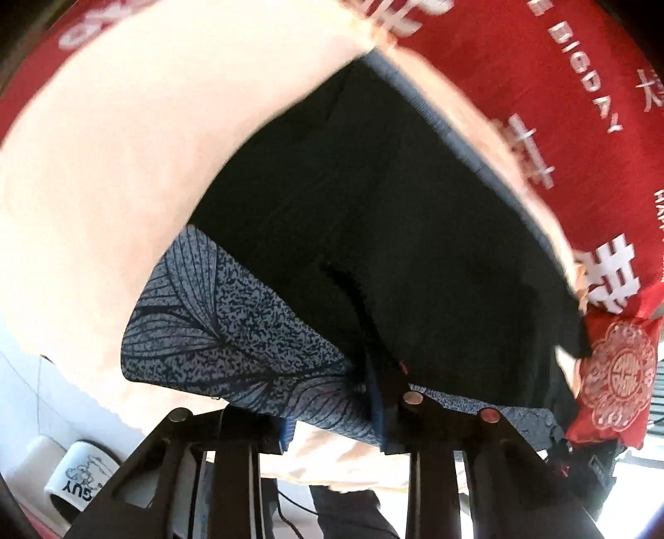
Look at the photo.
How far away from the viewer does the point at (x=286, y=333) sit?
Approx. 120 mm.

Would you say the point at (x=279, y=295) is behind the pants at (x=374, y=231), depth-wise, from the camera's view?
No.

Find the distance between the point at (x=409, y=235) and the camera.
Approx. 182 mm.

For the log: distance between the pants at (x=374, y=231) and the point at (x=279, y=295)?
Approx. 75 mm.

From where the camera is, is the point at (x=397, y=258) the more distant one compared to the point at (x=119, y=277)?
Yes.

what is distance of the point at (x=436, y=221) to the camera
Approx. 203 mm.

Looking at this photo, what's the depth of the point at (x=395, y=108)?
Approx. 203 mm.

